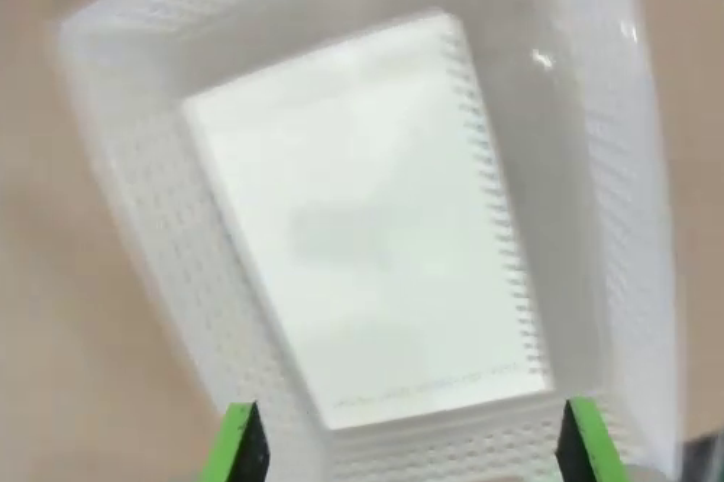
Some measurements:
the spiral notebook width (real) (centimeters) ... 14.3
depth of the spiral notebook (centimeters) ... 25.8
